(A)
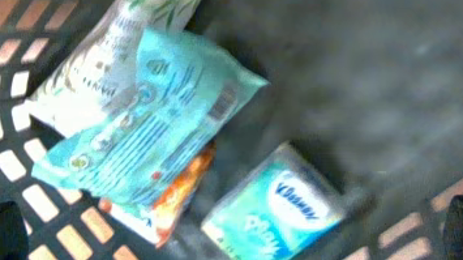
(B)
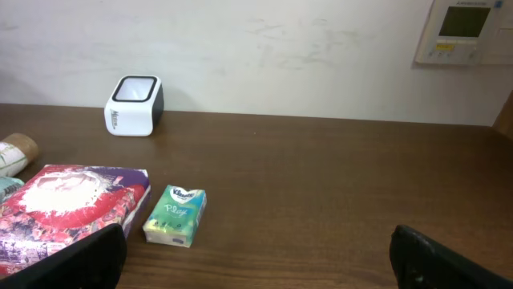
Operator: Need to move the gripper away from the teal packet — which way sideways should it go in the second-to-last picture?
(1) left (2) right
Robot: 2
